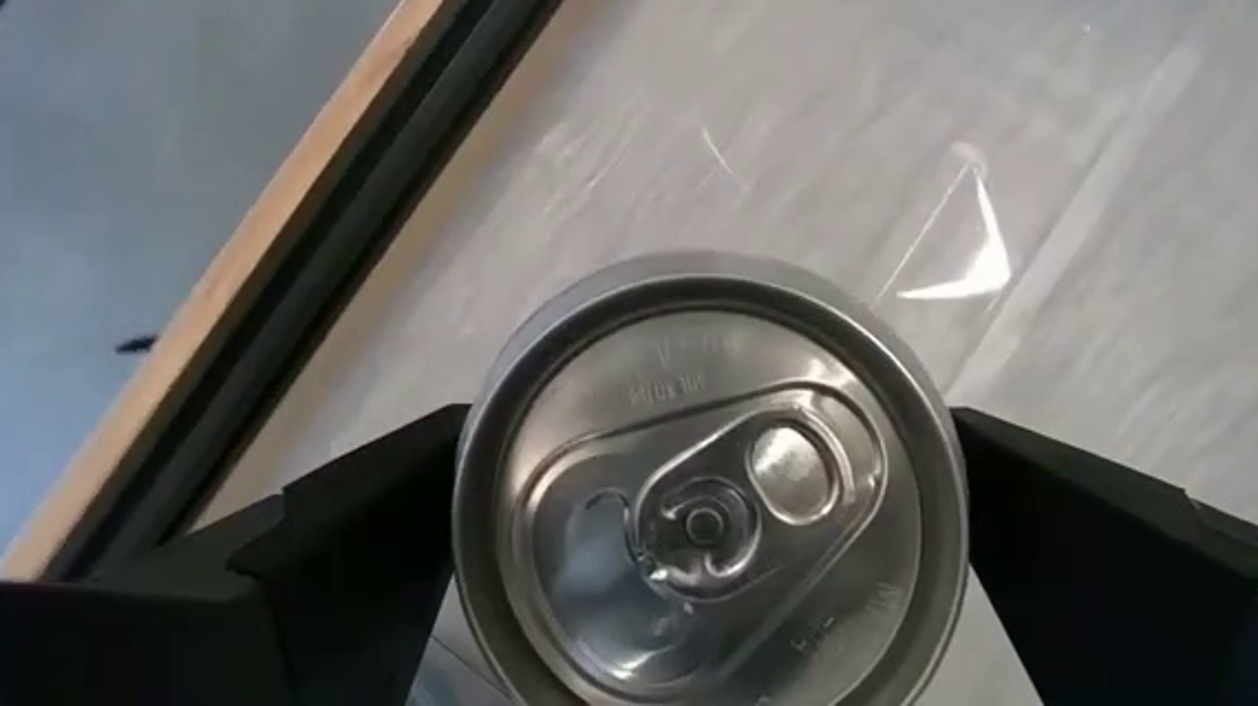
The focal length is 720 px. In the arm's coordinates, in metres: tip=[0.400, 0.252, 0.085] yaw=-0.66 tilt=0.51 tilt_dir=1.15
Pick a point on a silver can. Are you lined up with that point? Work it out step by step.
Silver can: at (709, 504)
Spot straight below the gripper: (719, 440)
Gap right in the picture ~ 0.000 m
Gap up in the picture ~ -0.006 m
Picture right, in the arm's axes = (cos(yaw), sin(yaw)) = (cos(-0.66), sin(-0.66)) = (0.790, -0.613)
Picture up, in the arm's axes = (-sin(yaw), cos(yaw)) = (0.613, 0.790)
Move = gap right * picture right + gap up * picture up = 0.000 * (0.790, -0.613) + (-0.006) * (0.613, 0.790) = (-0.004, -0.005) m
Goal = tip + move = (0.400, 0.252) + (-0.004, -0.005) = (0.396, 0.247) m
Distance to move = sqrt((-0.004)**2 + (-0.005)**2) = 0.006 m
Lined up (within 0.02 m)? 0.006 < 0.02, so yes
